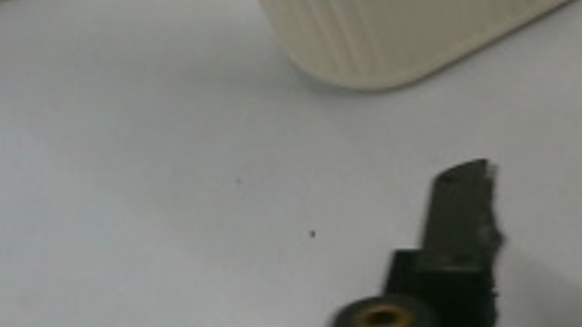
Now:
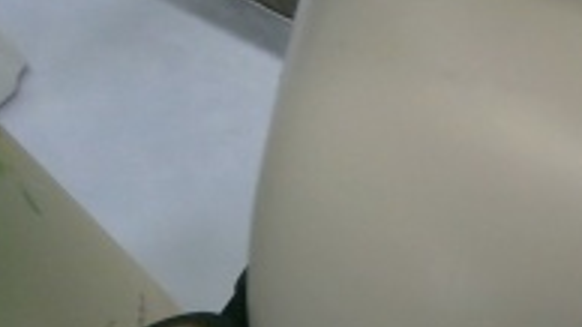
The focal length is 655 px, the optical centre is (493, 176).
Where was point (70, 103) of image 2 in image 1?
out of view
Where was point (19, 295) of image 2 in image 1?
out of view
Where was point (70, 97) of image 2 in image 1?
out of view
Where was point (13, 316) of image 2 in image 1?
out of view
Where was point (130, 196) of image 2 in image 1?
out of view
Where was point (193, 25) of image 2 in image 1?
out of view
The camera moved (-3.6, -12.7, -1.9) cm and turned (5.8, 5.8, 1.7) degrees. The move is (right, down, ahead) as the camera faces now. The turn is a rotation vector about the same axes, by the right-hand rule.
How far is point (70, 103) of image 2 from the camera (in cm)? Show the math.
Match in image 1: out of view, so can't triangulate
Depth ≈ 28.2 cm
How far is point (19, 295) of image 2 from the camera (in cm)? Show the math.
Match in image 1: out of view, so can't triangulate
Depth ≈ 13.7 cm
